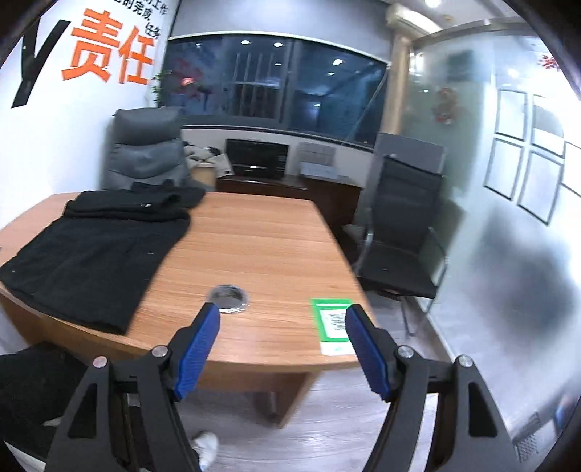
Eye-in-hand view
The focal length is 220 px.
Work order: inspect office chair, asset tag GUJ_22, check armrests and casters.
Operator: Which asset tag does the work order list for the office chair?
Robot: GUJ_22
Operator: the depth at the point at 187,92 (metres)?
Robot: The point at 187,92 lies at roughly 1.735 m from the camera.
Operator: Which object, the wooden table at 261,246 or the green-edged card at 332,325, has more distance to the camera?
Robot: Seen from the camera, of the wooden table at 261,246 and the green-edged card at 332,325 the further one is the wooden table.
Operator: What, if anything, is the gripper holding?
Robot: The gripper is not holding anything.
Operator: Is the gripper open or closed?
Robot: The gripper is open.
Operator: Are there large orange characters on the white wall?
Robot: Yes, there are.
